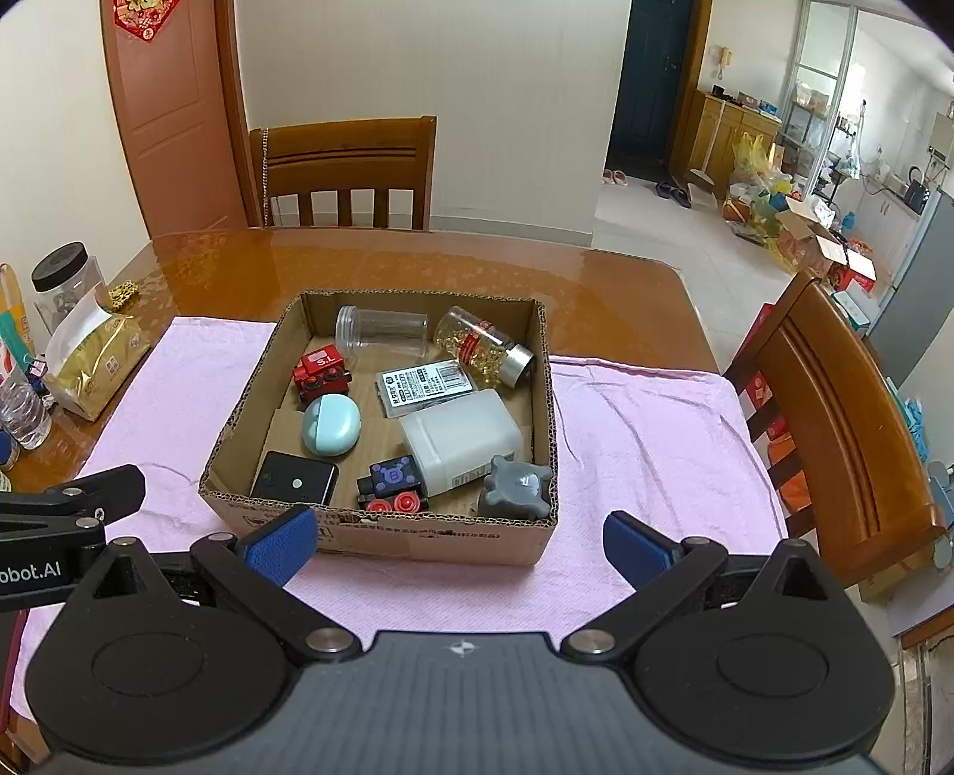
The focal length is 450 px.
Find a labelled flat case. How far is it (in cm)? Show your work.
Pixel: (426, 385)
Opposite edges: (380, 397), (467, 375)
Apparent size = sqrt((467 - 380)^2 + (397 - 375)^2) = 90 px
Actual size: about 8.4 cm
Depth = focal length * actual size / apparent size = 450 * 8.4 / 90 = 42.0 cm
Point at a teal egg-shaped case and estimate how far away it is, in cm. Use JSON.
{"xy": [330, 427], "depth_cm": 35.5}
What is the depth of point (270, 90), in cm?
157.9
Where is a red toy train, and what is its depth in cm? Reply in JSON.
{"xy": [318, 373], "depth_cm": 39.2}
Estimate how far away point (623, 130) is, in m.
3.07
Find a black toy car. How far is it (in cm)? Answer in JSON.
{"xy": [393, 483], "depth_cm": 32.2}
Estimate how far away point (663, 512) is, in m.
0.35
